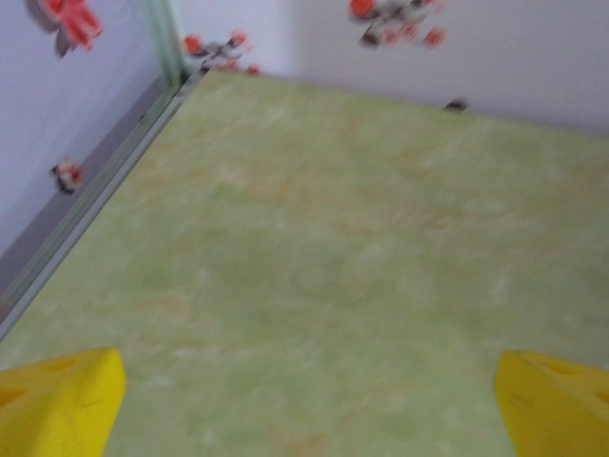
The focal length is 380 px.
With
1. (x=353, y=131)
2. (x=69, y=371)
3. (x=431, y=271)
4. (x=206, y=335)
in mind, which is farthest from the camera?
(x=353, y=131)

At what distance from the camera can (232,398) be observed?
27.7 centimetres

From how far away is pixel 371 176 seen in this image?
0.411 meters

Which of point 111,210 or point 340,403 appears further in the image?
point 111,210

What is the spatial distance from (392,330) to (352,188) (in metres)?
0.158

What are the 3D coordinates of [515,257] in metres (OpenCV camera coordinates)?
(0.200, 0.028, 0.352)

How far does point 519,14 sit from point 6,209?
1.840 ft

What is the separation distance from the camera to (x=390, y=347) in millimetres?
300

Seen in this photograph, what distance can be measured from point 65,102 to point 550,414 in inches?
18.61

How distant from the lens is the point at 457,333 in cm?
30.8

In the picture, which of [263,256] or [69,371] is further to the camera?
[263,256]

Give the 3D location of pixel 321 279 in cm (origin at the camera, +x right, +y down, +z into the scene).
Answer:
(1.5, 4.6, 33.6)

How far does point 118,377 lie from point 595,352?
35.6 centimetres

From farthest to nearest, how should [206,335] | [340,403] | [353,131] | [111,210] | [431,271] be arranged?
1. [353,131]
2. [111,210]
3. [431,271]
4. [206,335]
5. [340,403]

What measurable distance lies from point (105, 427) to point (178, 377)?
0.715 ft

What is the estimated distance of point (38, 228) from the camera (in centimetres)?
39.3

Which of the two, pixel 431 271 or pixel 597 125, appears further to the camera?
pixel 597 125

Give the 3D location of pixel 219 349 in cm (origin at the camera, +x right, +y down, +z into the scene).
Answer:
(-6.8, 9.7, 29.8)

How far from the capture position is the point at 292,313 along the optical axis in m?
0.317

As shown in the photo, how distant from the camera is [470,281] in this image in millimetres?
337

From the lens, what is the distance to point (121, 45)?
0.454 m

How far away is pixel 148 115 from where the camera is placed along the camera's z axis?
1.668 ft

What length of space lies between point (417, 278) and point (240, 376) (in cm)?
17.4
